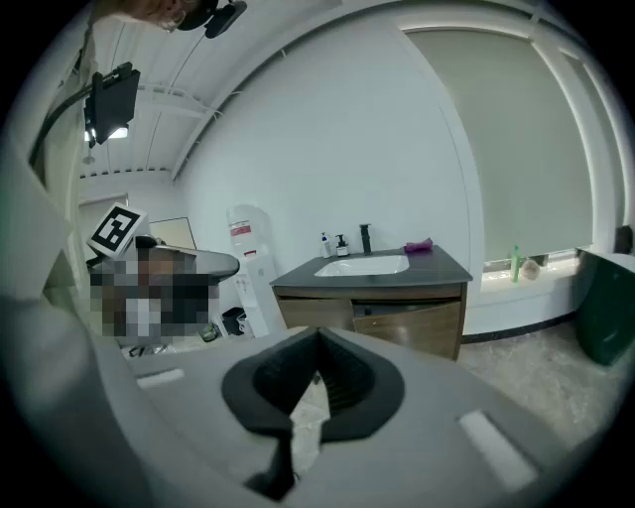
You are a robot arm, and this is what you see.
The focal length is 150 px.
distance the white basin at (361, 264) to the faucet at (365, 238):
14.8cm.
the white basin at (361, 264) depth:
79.7cm.
the purple cloth at (418, 246) camera depth:
67.4cm.
the faucet at (365, 238) depth (from camera):
81.6cm.
farther object (the surface at (353, 225) | the surface at (224, 213)):
The surface at (224, 213).
camera range to the surface at (258, 306):
114.3cm.
